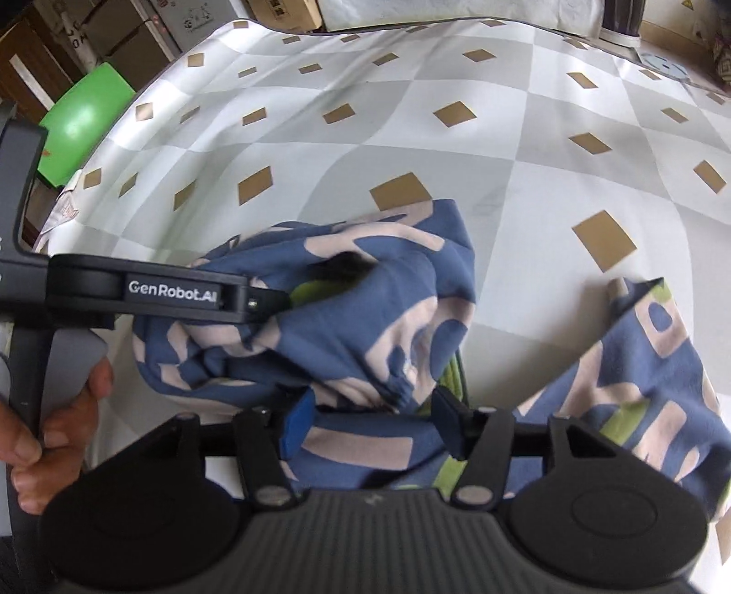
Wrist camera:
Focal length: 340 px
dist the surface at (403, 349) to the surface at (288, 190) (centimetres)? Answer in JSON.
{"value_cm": 24.4}
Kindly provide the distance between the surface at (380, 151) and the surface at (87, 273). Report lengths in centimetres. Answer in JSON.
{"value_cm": 30.9}
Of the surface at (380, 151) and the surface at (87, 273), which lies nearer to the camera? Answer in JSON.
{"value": "surface at (87, 273)"}
